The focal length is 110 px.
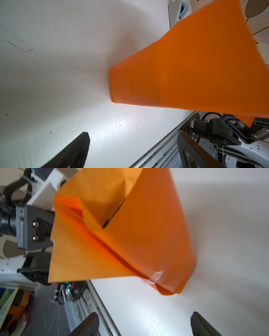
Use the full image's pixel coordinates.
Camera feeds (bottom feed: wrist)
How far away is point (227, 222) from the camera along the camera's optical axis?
8.18 inches

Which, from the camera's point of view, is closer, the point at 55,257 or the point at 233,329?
the point at 55,257

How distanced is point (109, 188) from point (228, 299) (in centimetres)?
24.9

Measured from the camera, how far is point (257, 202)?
19.0 cm

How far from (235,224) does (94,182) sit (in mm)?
256

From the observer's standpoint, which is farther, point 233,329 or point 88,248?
point 233,329

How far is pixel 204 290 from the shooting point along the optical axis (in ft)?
0.617

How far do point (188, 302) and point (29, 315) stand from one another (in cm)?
73.9

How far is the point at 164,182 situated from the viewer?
3.56 inches

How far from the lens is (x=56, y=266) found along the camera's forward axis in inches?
3.92

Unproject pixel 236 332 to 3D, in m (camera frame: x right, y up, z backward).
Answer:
(0.146, -0.108, -0.145)

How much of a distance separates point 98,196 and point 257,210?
10.96 inches

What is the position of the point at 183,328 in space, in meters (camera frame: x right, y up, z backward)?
(0.085, -0.125, -0.186)

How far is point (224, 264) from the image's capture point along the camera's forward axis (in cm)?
18.4

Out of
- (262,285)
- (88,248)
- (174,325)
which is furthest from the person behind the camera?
(174,325)

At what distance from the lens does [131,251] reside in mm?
98

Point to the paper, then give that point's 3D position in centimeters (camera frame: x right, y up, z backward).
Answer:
[145, 235], at (1.0, 1.4, -9.9)

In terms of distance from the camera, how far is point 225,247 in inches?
7.63
